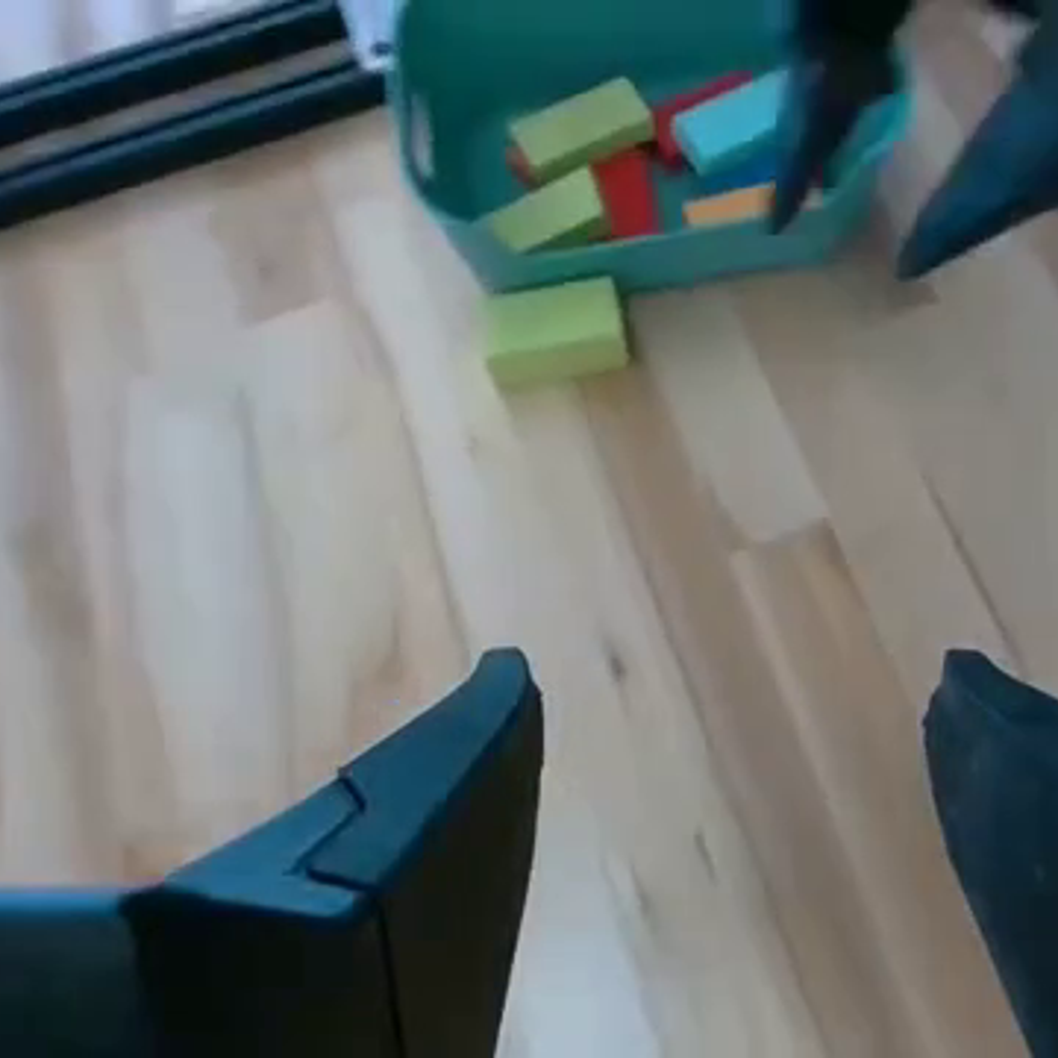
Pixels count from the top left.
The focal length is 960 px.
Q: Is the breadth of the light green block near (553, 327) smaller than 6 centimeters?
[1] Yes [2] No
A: 1
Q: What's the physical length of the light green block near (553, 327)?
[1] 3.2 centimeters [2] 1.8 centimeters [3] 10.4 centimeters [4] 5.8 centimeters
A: 4
